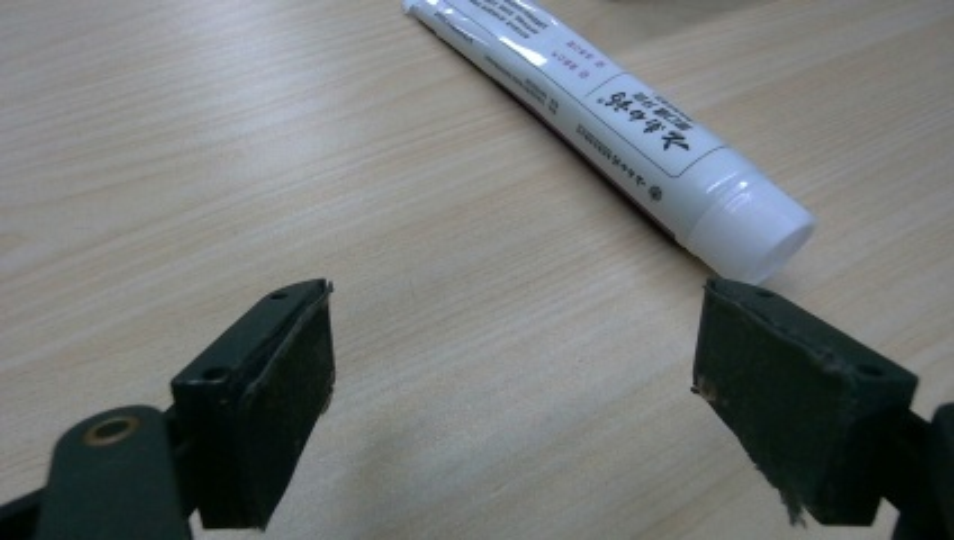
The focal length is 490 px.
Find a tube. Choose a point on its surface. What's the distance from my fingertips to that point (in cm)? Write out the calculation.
Where the fingertips would meet: pixel (518, 302), depth ≈ 11.4 cm
Tube: pixel (613, 118), depth ≈ 15.6 cm
Forward = object depth - fingertip depth = 15.6 - 11.4 = 4.2 cm
Right of the fingertips ≈ 3.4 cm
Down from the fingertips ≈ -5.6 cm
Total distance = √(forward² + right² + down²) = √(4.2² + 3.4² + (-5.6)²) = 7.8 cm
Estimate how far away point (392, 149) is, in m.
0.181
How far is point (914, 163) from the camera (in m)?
0.181
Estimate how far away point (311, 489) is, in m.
0.114
